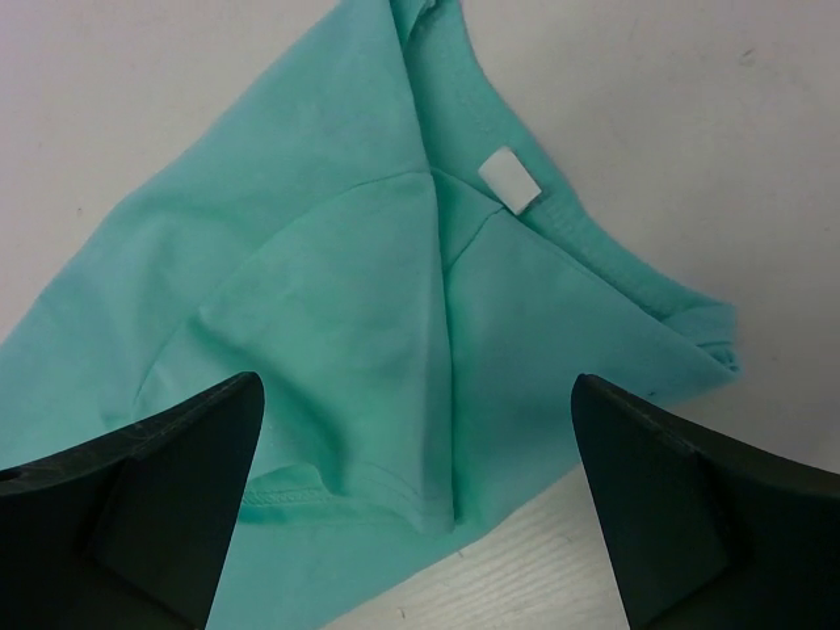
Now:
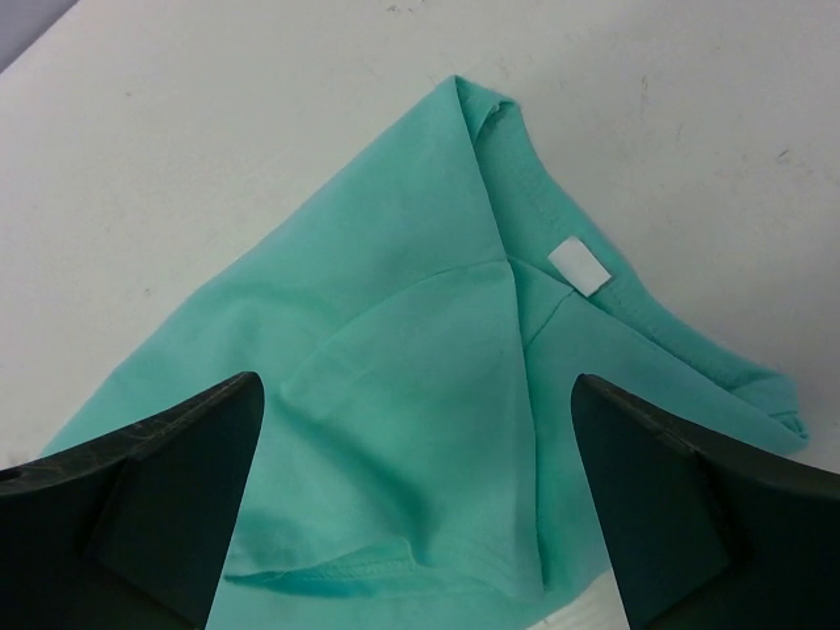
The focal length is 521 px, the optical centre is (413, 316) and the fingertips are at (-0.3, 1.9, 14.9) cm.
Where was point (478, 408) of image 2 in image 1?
[394, 333]
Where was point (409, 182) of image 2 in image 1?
[329, 87]
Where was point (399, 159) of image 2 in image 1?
[323, 63]
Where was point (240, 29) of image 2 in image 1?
out of view
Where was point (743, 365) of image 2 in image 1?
[681, 293]
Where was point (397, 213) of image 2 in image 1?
[315, 121]
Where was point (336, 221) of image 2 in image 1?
[255, 130]
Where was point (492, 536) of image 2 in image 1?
[405, 467]
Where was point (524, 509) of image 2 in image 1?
[438, 440]
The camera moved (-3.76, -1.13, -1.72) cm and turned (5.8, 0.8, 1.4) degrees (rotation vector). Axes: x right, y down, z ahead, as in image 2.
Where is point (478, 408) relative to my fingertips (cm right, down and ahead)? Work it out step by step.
Same point in image 1: (394, 333)
Lens distortion: small
Corrected for the turn = (394, 333) rotated by (-5.8, -0.8, -1.4) degrees = (388, 387)
Disparity in x = 388 - 478 = -90 px
Pixels from centre = 388 - 413 = -25 px
Depth = (focal length × move right - pixels from centre × move ahead) / disparity = (521 × (-3.76) - (-25) × (-1.72)) / (-90) = (-1958.96 - 43) / (-90) = -2001.96 / (-90) = 22.2 cm
Right of the camera = (x - centre x) × depth / focal length = (478 - 413) × 22.2 / 521 = 2.8 cm
Down from the camera = (y - centre y) × depth / focal length = (408 - 316) × 22.2 / 521 = 3.9 cm
From the fingertips = (right, down, depth) - fingertips = (2.8, 3.9, 22.2) - (-0.3, 1.9, 14.9) = (3.1, 2.0, 7.3) cm
Is that point where the fingertips would close? no
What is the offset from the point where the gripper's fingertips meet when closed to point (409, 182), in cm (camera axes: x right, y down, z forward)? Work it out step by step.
Same point in image 1: (329, 87)
Lens distortion: small
Corrected for the turn = (329, 87) rotated by (-5.8, -0.8, -1.4) degrees = (320, 149)
Disparity in x = 320 - 409 = -89 px
Pixels from centre = 320 - 413 = -93 px
Depth = (focal length × move right - pixels from centre × move ahead) / disparity = (521 × (-3.76) - (-93) × (-1.72)) / (-89) = (-1958.96 - 159.96) / (-89) = -2118.92 / (-89) = 23.8 cm
Right of the camera = (x - centre x) × depth / focal length = (409 - 413) × 23.8 / 521 = -0.2 cm
Down from the camera = (y - centre y) × depth / focal length = (182 - 316) × 23.8 / 521 = -6.1 cm
From the fingertips = (right, down, depth) - fingertips = (-0.2, -6.1, 23.8) - (-0.3, 1.9, 14.9) = (0.1, -8.0, 8.9) cm
Is that point where the fingertips would close? no
